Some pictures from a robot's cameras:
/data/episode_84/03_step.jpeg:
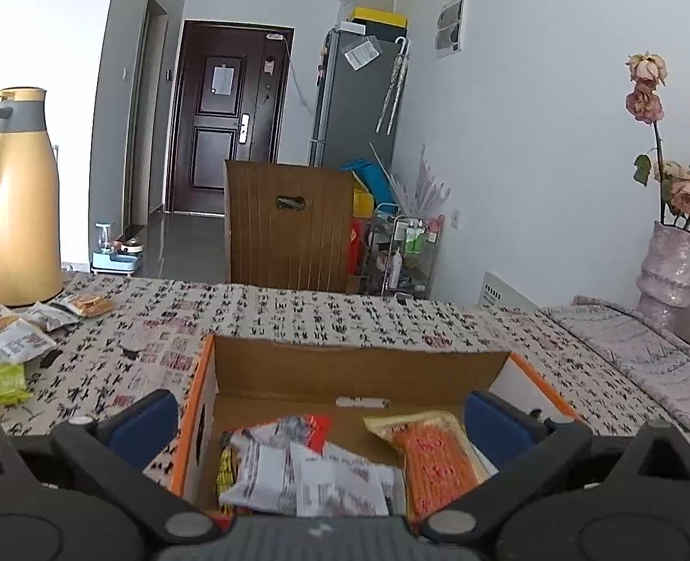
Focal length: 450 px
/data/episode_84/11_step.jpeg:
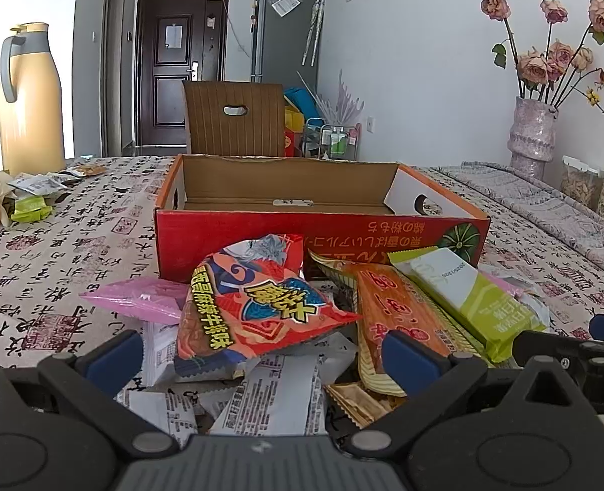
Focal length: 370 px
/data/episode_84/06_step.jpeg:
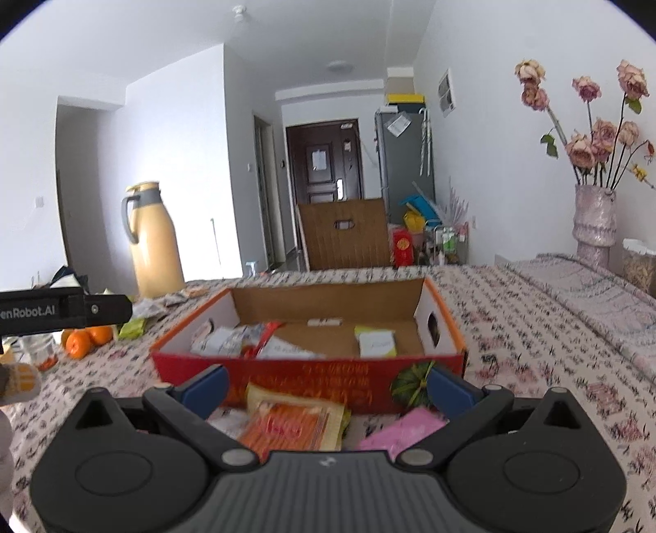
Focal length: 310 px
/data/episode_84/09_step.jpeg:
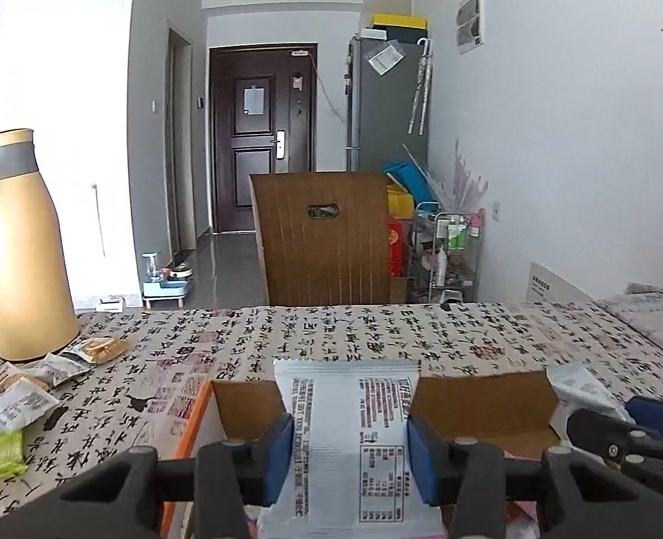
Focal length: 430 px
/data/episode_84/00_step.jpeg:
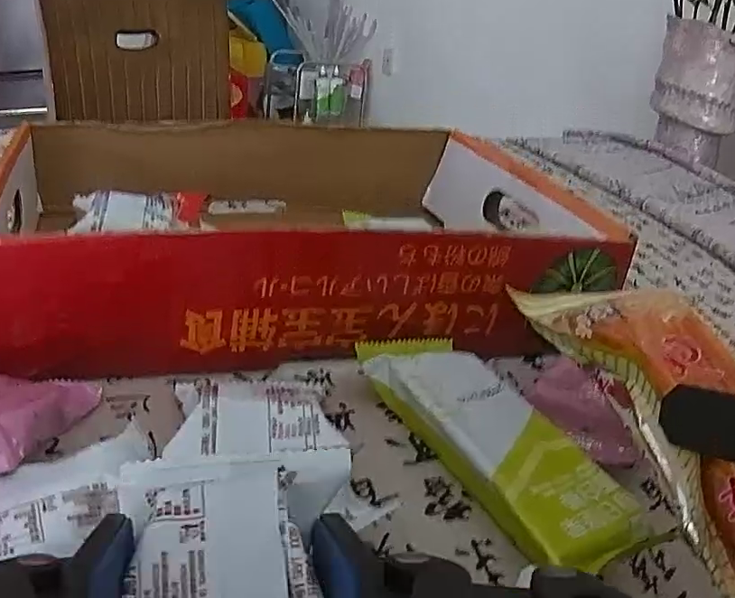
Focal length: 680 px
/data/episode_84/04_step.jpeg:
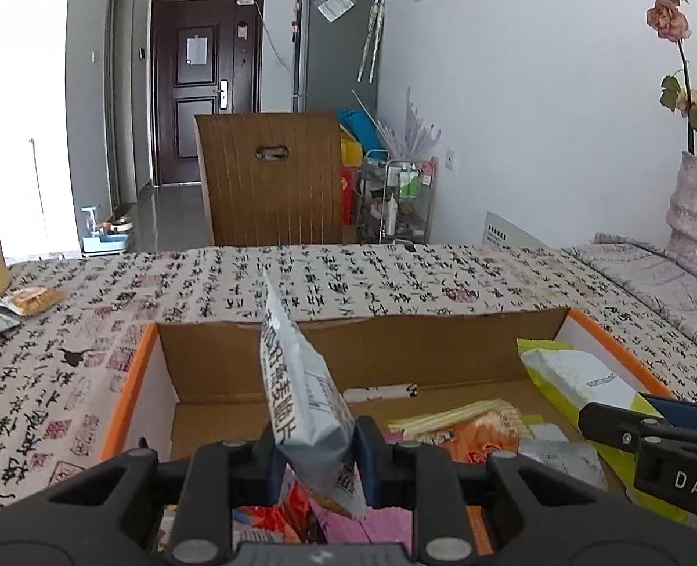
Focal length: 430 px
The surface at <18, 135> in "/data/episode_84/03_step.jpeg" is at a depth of 0.471 metres.
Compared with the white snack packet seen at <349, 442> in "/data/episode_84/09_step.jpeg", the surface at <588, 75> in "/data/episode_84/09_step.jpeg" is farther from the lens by 0.986 metres.
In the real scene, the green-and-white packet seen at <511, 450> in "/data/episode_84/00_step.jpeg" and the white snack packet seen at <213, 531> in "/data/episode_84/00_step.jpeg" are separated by 0.149 metres, point to point.
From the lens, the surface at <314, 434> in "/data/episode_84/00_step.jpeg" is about 0.222 metres away.
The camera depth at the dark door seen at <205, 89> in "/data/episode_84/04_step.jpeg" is 4.068 metres.
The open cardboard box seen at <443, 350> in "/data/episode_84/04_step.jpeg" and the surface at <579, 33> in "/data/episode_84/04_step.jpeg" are 1.194 metres apart.
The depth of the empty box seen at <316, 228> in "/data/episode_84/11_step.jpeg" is 0.313 metres.
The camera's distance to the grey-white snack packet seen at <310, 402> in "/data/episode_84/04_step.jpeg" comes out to 0.111 metres.
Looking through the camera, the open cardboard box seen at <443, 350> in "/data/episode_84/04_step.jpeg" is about 0.318 metres away.
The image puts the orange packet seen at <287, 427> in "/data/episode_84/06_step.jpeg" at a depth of 0.225 metres.
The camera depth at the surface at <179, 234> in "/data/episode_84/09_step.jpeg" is 3.801 metres.
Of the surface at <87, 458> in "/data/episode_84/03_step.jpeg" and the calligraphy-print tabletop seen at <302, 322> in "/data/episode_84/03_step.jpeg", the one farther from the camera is the calligraphy-print tabletop seen at <302, 322> in "/data/episode_84/03_step.jpeg".
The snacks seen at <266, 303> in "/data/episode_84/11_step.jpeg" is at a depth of 0.213 metres.
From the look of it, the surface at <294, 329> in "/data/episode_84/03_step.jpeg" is 0.621 metres from the camera.
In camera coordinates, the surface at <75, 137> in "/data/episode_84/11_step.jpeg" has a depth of 2.413 metres.
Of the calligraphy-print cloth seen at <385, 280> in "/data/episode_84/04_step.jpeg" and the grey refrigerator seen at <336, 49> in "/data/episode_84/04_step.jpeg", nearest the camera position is the calligraphy-print cloth.
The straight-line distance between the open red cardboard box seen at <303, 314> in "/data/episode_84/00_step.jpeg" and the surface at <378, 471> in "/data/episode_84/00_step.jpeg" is 0.079 metres.
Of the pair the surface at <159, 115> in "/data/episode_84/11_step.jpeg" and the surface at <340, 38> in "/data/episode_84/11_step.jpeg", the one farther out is the surface at <159, 115> in "/data/episode_84/11_step.jpeg".
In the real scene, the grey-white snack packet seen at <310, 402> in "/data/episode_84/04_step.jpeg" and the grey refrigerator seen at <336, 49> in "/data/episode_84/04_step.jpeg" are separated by 3.030 metres, point to point.
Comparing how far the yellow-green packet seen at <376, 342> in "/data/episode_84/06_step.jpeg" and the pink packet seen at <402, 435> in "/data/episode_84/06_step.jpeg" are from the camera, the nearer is the pink packet.
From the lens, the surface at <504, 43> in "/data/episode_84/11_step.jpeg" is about 0.960 metres away.
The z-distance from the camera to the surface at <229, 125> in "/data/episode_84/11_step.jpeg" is 1.287 metres.
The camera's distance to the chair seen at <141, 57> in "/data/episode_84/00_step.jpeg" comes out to 1.205 metres.
